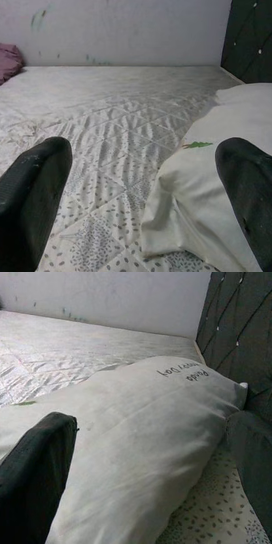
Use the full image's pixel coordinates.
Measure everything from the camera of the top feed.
more distant: the point at x=154, y=136 or the point at x=161, y=255: the point at x=154, y=136
sensor-to-point at x=250, y=57 distance: 1059 mm
farther from camera (the point at x=120, y=254 vs the point at x=241, y=72): the point at x=241, y=72
the point at x=210, y=248 / the point at x=154, y=136 distance: 381 mm
